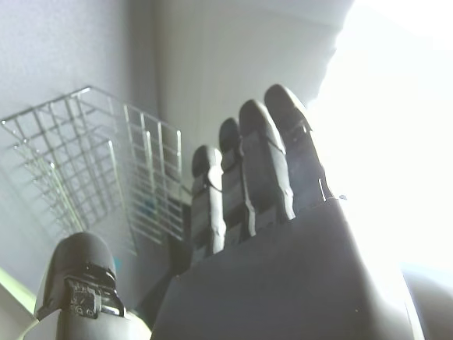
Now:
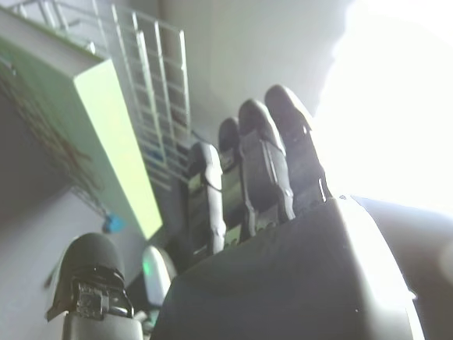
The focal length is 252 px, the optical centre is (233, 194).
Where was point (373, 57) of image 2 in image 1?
[333, 137]
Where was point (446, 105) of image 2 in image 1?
[396, 175]
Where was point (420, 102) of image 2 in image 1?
[374, 172]
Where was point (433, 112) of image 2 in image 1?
[386, 180]
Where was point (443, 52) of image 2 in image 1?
[387, 136]
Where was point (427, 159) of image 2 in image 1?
[387, 217]
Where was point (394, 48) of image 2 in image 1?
[349, 132]
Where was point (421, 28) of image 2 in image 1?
[368, 119]
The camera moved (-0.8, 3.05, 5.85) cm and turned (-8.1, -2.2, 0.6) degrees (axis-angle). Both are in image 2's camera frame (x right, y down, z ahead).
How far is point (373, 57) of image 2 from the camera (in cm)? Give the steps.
In image 1: (333, 137)
Lens distortion: small
With the camera's turn undone = (333, 137) rotated by (8.1, 2.2, -0.6) degrees = (348, 96)
Disparity in y = 96 - 57 = 39 px
Pixels from centre = 96 - 194 = -98 px
Depth = (focal length * move down - pixels from centre * move ahead) / disparity = (252 * 3.05 - (-98) * 5.85) / 39 = (768.6 - (-573.3)) / 39 = 1341.9 / 39 = 34.4 cm
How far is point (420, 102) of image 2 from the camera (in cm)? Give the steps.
In image 1: (374, 172)
Lens distortion: small
With the camera's turn undone = (374, 172) rotated by (8.1, 2.2, -0.6) degrees = (390, 133)
Disparity in y = 133 - 102 = 31 px
Pixels from centre = 133 - 194 = -61 px
Depth = (focal length * move down - pixels from centre * move ahead) / disparity = (252 * 3.05 - (-61) * 5.85) / 31 = (768.6 - (-356.85)) / 31 = 1125.45 / 31 = 36.3 cm
